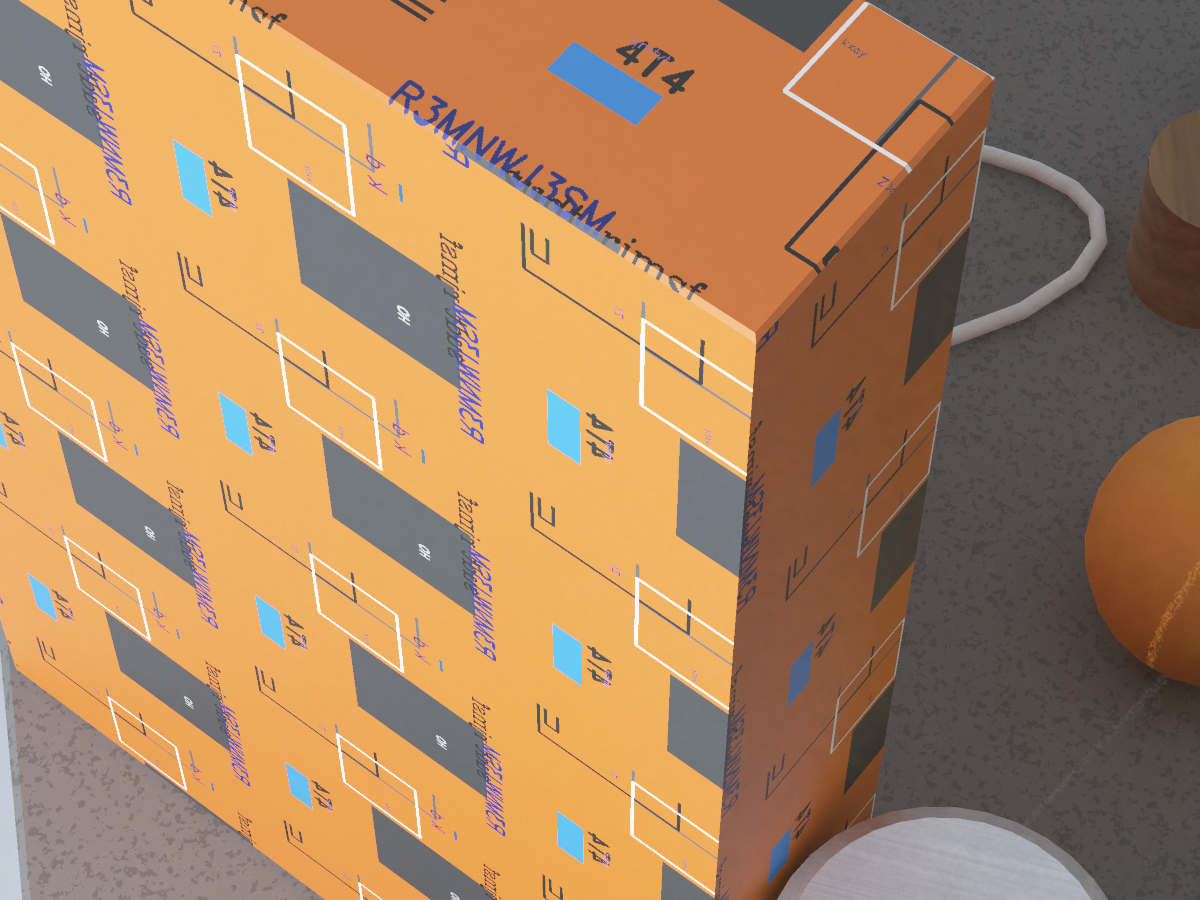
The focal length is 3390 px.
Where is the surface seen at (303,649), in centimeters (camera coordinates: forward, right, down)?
(62.1, -5.4, 3.7)

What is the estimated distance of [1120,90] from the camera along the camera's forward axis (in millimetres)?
841

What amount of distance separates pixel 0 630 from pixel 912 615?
20.6 centimetres

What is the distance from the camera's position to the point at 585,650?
1.752ft

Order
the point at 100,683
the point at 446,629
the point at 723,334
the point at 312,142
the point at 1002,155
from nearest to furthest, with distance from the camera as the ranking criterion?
1. the point at 723,334
2. the point at 312,142
3. the point at 446,629
4. the point at 100,683
5. the point at 1002,155

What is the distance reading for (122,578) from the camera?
2.168 feet

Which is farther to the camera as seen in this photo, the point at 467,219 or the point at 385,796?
the point at 385,796

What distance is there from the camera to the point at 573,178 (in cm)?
43.8

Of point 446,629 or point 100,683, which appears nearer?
point 446,629

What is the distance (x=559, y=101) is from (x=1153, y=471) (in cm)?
31.2

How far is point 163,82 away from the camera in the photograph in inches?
19.09

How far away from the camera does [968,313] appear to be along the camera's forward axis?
0.807 m

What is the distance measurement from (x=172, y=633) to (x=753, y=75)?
25.7cm

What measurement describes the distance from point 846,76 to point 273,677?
0.780 ft

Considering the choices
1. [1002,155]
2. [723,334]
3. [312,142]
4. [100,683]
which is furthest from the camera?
[1002,155]

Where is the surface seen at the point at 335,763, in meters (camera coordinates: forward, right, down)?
(0.657, -0.051, 0.061)

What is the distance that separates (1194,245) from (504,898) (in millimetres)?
241

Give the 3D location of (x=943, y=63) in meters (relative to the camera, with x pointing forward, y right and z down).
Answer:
(0.447, 0.045, -0.051)

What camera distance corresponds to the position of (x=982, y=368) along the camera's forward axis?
2.621ft

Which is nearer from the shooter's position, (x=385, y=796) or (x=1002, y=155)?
(x=385, y=796)

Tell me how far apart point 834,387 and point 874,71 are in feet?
0.149

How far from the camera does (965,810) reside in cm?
61.0

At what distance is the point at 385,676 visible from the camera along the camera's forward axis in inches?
23.73
